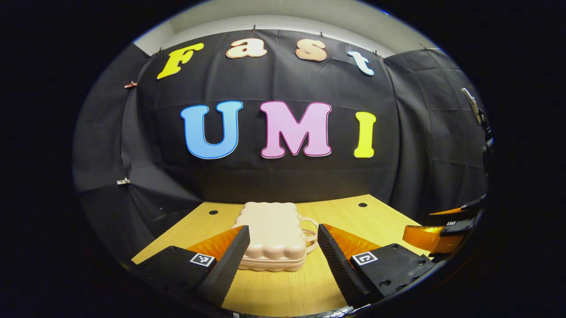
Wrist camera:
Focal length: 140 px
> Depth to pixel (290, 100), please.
26.1 in
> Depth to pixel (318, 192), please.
31.8 in
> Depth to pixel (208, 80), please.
23.2 in
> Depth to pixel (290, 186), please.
30.6 in
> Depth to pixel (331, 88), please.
26.3 in
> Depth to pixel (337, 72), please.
25.5 in
